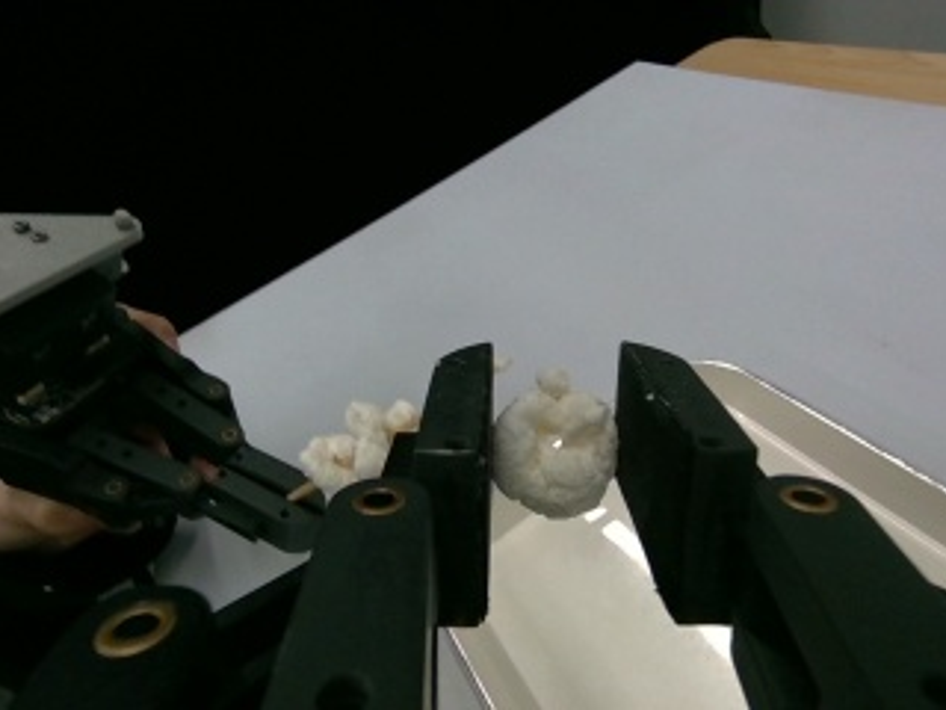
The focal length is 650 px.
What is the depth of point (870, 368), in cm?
25.6
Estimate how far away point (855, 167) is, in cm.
35.4
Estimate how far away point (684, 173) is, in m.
0.42
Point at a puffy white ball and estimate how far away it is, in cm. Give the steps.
Position in the image: (554, 451)
Edge pixels: (498, 418), (614, 476)
Span in the image = sqrt((614 - 498)^2 + (476 - 418)^2) = 130 px
Physical span ≈ 1.8 cm
Distance from the camera = focal length * physical span / span in the image = 650 * 1.8 / 130 = 9.0 cm
